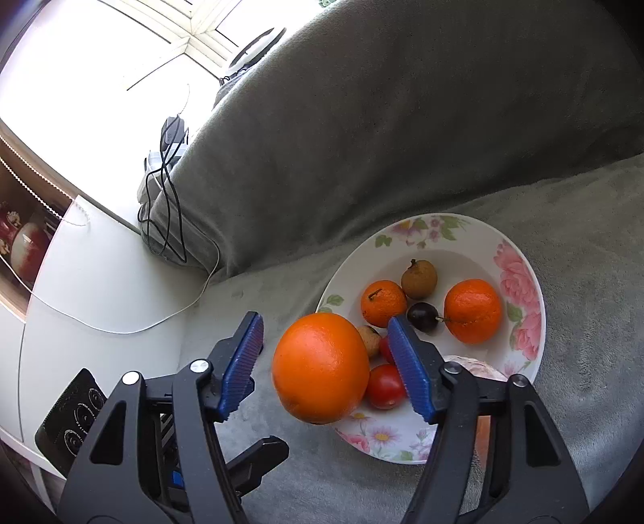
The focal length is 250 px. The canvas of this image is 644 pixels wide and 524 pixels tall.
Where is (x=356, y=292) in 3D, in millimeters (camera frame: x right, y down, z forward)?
(28, 33, 212)

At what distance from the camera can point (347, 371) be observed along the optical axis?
130 millimetres

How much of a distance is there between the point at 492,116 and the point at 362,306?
182mm

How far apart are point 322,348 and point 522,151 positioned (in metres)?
0.220

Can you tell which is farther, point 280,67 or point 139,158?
point 139,158

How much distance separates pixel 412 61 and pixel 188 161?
247 mm

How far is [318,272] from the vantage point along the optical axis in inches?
11.13

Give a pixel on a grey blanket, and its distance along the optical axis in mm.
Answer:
[403, 121], 165 mm

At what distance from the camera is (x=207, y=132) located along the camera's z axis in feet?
0.677

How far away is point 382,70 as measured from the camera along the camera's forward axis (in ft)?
0.436

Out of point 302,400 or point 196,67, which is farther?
point 196,67

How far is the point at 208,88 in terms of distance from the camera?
2.316 ft

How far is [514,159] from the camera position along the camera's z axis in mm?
156

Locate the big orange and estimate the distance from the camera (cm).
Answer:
[321,369], 12.7 cm

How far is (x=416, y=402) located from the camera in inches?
2.85

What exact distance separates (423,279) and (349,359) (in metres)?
0.079

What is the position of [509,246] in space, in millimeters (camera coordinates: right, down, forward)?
(118, -5, 125)

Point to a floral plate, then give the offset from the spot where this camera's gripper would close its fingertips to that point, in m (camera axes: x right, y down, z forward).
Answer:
(519,262), offset (0.119, -0.032, -0.013)

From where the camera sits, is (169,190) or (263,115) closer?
(263,115)

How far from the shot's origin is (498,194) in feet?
0.571
